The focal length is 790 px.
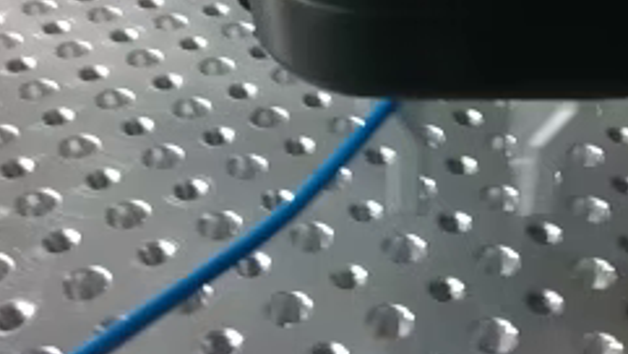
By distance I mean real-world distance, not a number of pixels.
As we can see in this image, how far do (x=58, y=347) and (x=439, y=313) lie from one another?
0.230 feet

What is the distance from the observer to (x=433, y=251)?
166 millimetres

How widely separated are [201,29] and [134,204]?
0.246ft

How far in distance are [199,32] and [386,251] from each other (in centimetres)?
10.2

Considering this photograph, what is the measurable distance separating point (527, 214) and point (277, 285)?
0.190ft

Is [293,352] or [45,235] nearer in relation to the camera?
[293,352]

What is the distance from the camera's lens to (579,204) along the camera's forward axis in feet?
0.577

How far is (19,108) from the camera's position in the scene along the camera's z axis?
20.8 cm

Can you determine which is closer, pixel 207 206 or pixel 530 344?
pixel 530 344

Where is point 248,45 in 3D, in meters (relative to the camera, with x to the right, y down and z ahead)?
(-0.018, -0.038, 0.230)

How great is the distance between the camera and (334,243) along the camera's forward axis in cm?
16.9

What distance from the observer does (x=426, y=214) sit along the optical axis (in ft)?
0.573

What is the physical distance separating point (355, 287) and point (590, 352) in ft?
0.154

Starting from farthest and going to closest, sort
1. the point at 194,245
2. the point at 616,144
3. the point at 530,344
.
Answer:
the point at 616,144 → the point at 194,245 → the point at 530,344

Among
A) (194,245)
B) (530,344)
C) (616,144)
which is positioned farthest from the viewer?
(616,144)

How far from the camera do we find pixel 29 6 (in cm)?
24.9

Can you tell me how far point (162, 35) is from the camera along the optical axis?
0.770 ft

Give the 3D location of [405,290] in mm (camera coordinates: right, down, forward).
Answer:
(18, 23, 158)

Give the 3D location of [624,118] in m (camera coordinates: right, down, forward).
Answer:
(0.081, -0.015, 0.200)

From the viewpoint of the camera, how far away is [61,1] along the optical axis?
0.249 meters

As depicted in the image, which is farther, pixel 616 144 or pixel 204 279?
pixel 616 144

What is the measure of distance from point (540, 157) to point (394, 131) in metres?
0.037

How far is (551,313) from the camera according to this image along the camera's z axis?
0.152 meters
